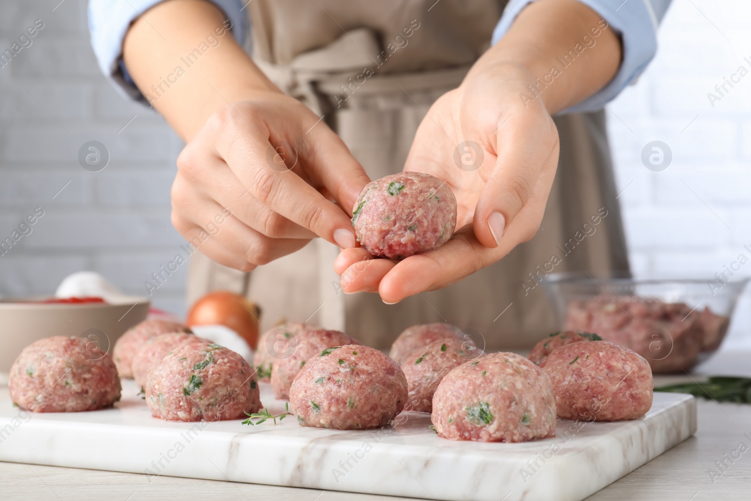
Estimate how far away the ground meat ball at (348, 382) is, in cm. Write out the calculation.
Endpoints: (290, 387), (407, 386)
Actual span: about 5.1 cm
Span in the image = sqrt((407 - 290)^2 + (387 - 386)^2) = 117 px
Focal length: about 1660 px
Depth = focal length * actual span / span in the image = 1660 * 5.1 / 117 = 72.4 cm
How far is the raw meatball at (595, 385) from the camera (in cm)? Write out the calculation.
Endpoints: (539, 366), (650, 366)
Actual span: about 4.9 cm
Span in the image = 650 - 539 = 111 px
Depth = focal length * actual span / span in the image = 1660 * 4.9 / 111 = 73.3 cm
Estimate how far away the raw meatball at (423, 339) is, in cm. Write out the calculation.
Endpoints: (389, 356), (457, 327)
Actual span: about 3.6 cm
Span in the image = sqrt((457 - 389)^2 + (356 - 327)^2) = 74 px
Depth = focal length * actual span / span in the image = 1660 * 3.6 / 74 = 80.8 cm
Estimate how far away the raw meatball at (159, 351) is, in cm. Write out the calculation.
Endpoints: (141, 390), (209, 340)
Actual span: about 4.1 cm
Span in the image = sqrt((209 - 141)^2 + (390 - 340)^2) = 84 px
Depth = focal length * actual span / span in the image = 1660 * 4.1 / 84 = 81.0 cm
